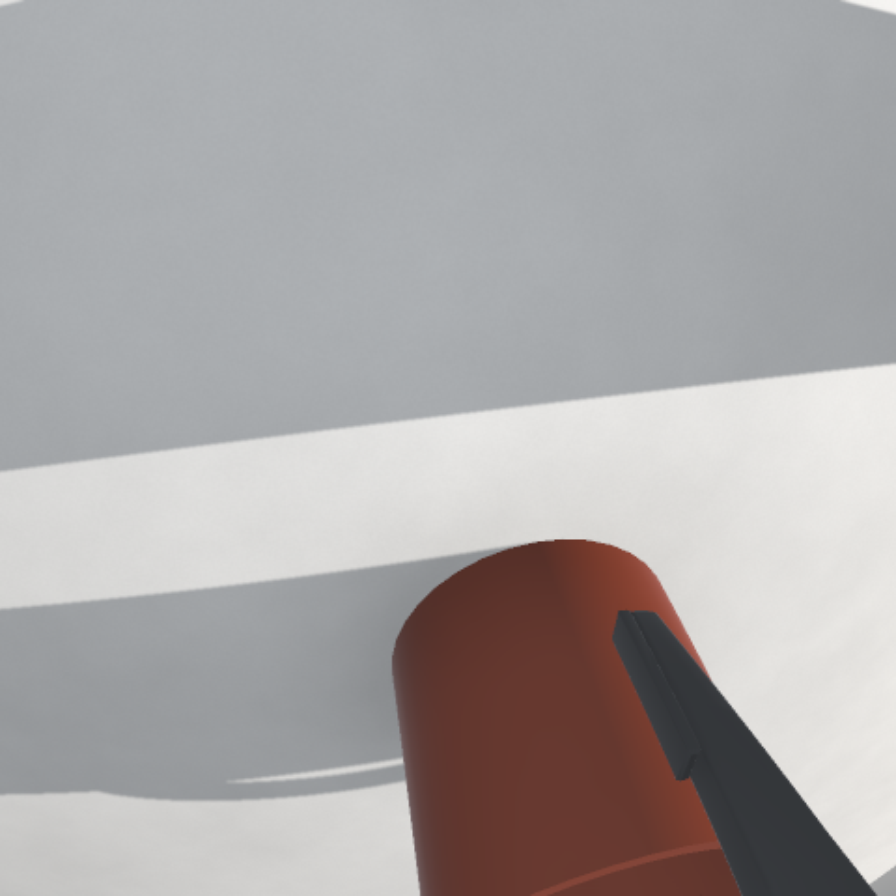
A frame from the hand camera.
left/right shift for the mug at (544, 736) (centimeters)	4.9 right
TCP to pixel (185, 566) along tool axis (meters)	0.062
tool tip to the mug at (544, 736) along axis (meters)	0.010
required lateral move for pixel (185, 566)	left
